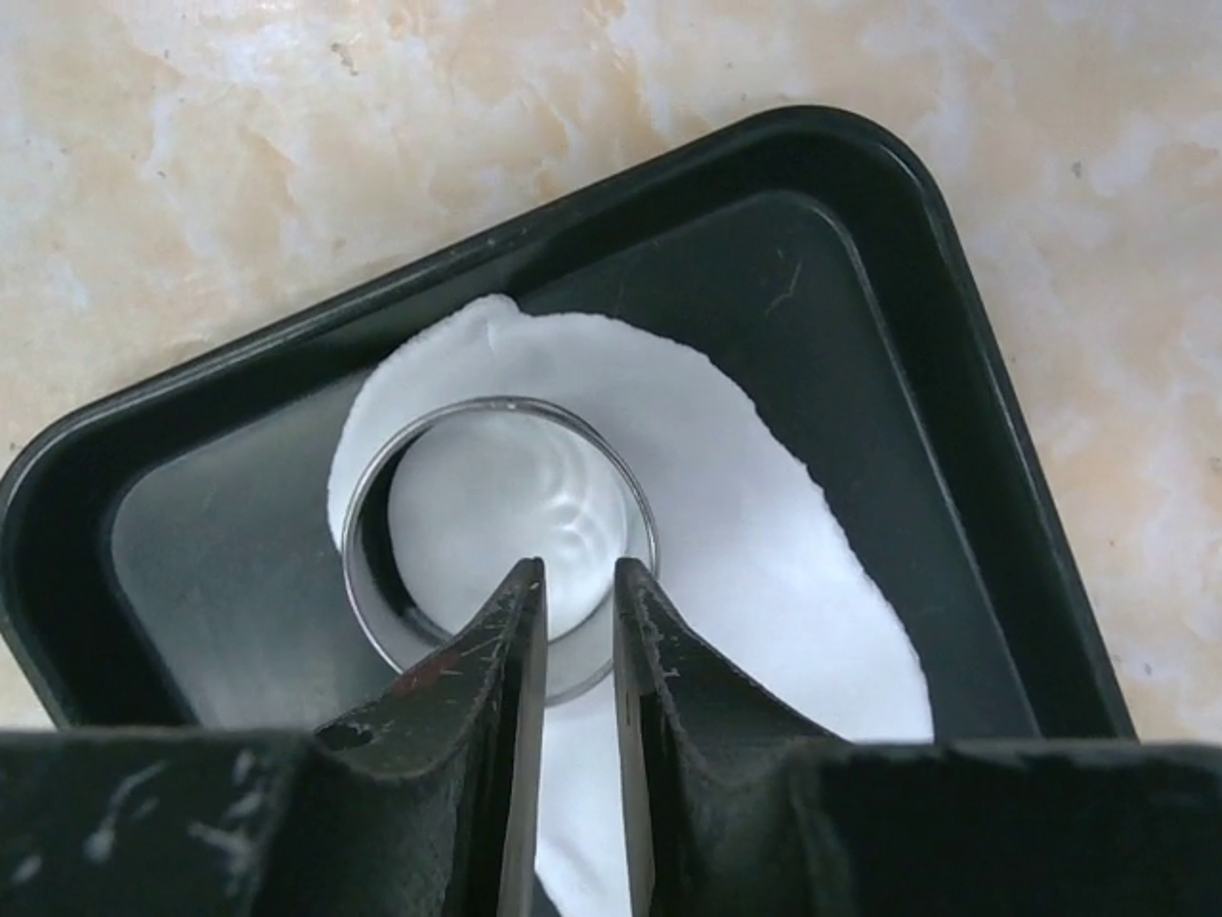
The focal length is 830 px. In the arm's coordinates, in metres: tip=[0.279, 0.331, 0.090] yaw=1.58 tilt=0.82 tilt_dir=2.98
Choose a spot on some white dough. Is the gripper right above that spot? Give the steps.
White dough: pixel (768, 587)
Spot straight below the gripper: (539, 526)
Offset right in the image ≈ 0.061 m
Offset up in the image ≈ -0.018 m
Image right, in the arm's axes = (cos(yaw), sin(yaw)) = (cos(1.58), sin(1.58)) = (-0.009, 1.000)
Image up, in the arm's axes = (-sin(yaw), cos(yaw)) = (-1.000, -0.009)
Move = offset right * image right + offset up * image up = 0.061 * (-0.009, 1.000) + (-0.018) * (-1.000, -0.009) = (0.017, 0.061) m
New position = tip + move = (0.279, 0.331) + (0.017, 0.061) = (0.296, 0.392) m
Distance to move = sqrt(0.017^2 + 0.061^2) = 0.063 m
Lined up (within 0.02 m)? 0.063 >= 0.02, so no
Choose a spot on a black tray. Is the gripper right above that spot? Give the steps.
Black tray: pixel (762, 247)
Spot straight below the gripper: (539, 526)
Offset right in the image ≈ 0.061 m
Offset up in the image ≈ 0.073 m
Image right, in the arm's axes = (cos(yaw), sin(yaw)) = (cos(1.58), sin(1.58)) = (-0.009, 1.000)
Image up, in the arm's axes = (-sin(yaw), cos(yaw)) = (-1.000, -0.009)
Move = offset right * image right + offset up * image up = 0.061 * (-0.009, 1.000) + 0.073 * (-1.000, -0.009) = (-0.074, 0.060) m
New position = tip + move = (0.279, 0.331) + (-0.074, 0.060) = (0.205, 0.391) m
Distance to move = sqrt((-0.074)^2 + 0.060^2) = 0.095 m
Lined up (within 0.02 m)? 0.095 >= 0.02, so no
